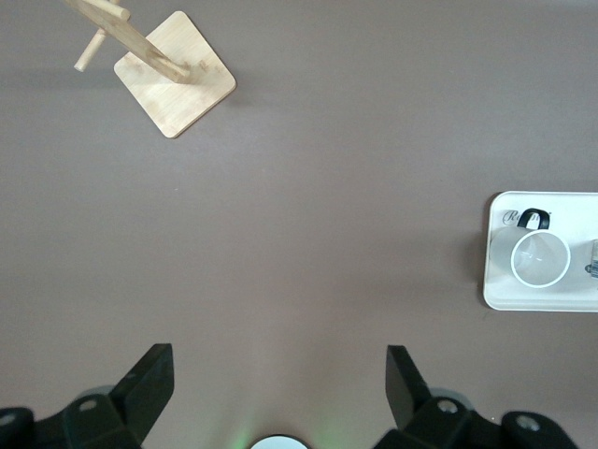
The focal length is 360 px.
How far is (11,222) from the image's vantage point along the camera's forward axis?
2.229 ft

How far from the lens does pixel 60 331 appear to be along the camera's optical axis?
0.705 meters

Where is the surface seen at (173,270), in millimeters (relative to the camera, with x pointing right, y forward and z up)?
(-244, 685, -80)

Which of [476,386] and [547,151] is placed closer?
[547,151]

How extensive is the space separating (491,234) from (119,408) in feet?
2.244

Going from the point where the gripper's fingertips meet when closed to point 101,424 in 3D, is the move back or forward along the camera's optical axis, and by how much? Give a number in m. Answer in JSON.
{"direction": "back", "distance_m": 0.066}

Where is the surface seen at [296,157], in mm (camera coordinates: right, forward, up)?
(-10, 653, 127)

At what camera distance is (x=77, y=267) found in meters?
0.688

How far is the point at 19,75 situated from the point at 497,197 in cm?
88.8

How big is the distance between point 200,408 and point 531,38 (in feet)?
3.003

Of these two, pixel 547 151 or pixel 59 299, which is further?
pixel 59 299

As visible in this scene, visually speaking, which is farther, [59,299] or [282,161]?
[59,299]

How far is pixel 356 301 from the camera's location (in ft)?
2.247

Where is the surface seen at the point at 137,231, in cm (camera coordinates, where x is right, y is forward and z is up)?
(-30.8, 67.7, -0.6)

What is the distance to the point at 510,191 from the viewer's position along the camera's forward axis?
0.651 metres

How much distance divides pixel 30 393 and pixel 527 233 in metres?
0.977

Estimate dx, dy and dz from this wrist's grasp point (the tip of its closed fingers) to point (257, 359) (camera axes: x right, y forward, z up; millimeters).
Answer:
(-76, 539, -193)

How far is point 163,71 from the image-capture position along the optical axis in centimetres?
56.3

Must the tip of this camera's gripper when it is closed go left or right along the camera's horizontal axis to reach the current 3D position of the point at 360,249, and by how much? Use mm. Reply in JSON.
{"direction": "right", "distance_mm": 118}

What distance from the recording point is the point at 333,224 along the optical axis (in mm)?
667

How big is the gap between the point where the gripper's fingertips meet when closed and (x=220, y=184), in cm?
53.7

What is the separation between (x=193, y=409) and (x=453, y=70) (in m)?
0.804

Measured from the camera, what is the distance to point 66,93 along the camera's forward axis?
0.648 meters

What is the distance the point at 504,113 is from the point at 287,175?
1.310 feet

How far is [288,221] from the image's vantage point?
2.192 ft
